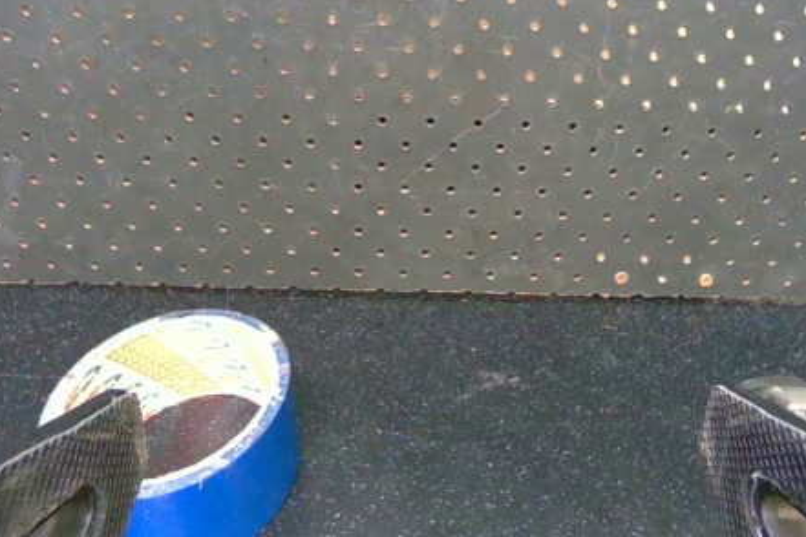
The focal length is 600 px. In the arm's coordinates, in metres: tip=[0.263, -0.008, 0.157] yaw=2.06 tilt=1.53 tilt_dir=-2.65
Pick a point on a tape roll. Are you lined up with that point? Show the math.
Tape roll: pixel (181, 410)
Spot straight below the gripper: below the picture
Gap right in the picture ≈ -0.110 m
Gap up in the picture ≈ 0.121 m
Picture right, in the arm's axes = (cos(yaw), sin(yaw)) = (cos(2.06), sin(2.06)) = (-0.470, 0.883)
Picture up, in the arm's axes = (-sin(yaw), cos(yaw)) = (-0.883, -0.470)
Move = gap right * picture right + gap up * picture up = -0.110 * (-0.470, 0.883) + 0.121 * (-0.883, -0.470) = (-0.055, -0.154) m
Target = tip + move = (0.263, -0.008) + (-0.055, -0.154) = (0.208, -0.162) m
Distance to move = sqrt((-0.055)^2 + (-0.154)^2) = 0.164 m
Lined up (within 0.02 m)? 0.164 >= 0.02, so no
